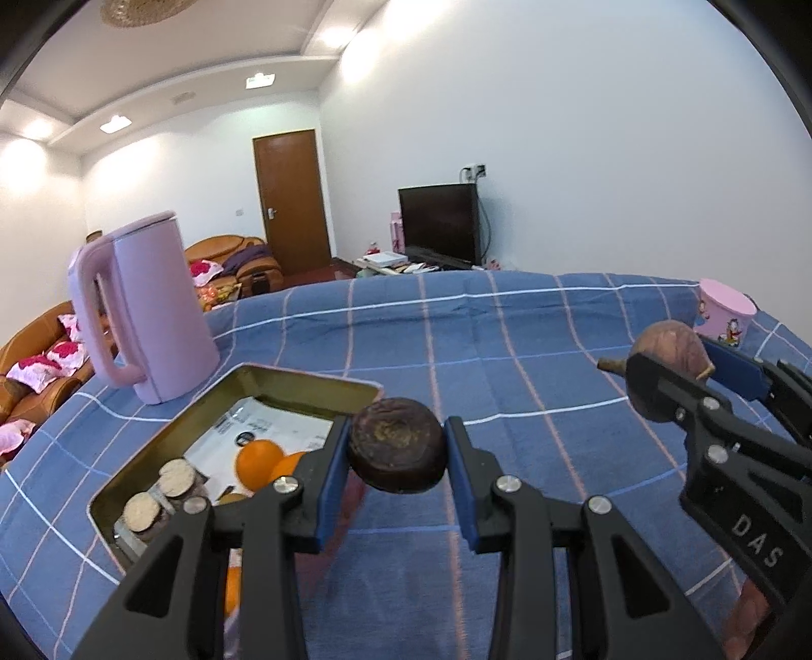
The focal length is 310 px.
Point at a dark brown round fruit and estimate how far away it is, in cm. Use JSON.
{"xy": [397, 446], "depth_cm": 10.0}
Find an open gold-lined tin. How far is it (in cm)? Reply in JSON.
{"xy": [305, 384], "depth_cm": 24.2}
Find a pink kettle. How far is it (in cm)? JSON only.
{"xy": [147, 310], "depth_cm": 26.1}
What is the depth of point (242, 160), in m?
3.168
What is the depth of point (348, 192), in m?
3.231
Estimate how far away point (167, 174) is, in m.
2.719
